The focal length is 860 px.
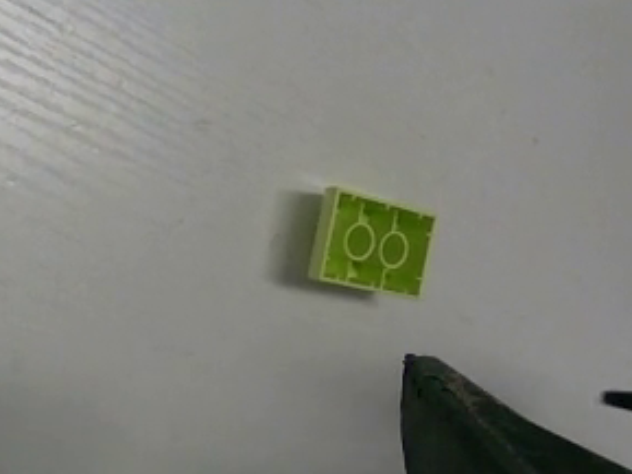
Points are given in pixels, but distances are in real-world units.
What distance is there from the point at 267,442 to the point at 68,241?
0.350 feet

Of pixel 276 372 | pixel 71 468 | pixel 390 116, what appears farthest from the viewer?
pixel 390 116

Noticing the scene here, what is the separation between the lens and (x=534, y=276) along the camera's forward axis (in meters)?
0.389

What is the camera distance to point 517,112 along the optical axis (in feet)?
1.220

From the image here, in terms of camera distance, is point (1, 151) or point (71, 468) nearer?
point (1, 151)

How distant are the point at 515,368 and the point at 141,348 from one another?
184 mm

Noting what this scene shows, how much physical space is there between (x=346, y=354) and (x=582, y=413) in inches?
6.05

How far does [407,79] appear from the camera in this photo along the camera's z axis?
0.333 meters

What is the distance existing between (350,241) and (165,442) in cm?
9.3

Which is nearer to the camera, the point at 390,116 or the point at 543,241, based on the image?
the point at 390,116

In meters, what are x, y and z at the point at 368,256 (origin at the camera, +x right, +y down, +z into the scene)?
(0.018, 0.007, 0.303)

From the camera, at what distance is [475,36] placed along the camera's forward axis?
353mm

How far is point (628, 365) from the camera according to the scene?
440mm

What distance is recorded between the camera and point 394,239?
0.310 m

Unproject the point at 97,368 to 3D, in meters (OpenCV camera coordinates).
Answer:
(-0.069, 0.041, 0.264)

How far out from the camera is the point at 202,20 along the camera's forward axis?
0.277 meters

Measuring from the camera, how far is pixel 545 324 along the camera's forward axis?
39.7 centimetres

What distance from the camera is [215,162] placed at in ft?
0.934

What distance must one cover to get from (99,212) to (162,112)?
3.8 centimetres

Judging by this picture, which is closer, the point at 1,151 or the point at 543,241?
the point at 1,151

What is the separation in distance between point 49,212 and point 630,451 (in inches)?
13.01

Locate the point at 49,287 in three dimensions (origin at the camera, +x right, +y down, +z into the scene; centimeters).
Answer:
(-8.1, 1.5, 25.3)

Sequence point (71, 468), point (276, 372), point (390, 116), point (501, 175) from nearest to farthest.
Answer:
point (71, 468)
point (276, 372)
point (390, 116)
point (501, 175)
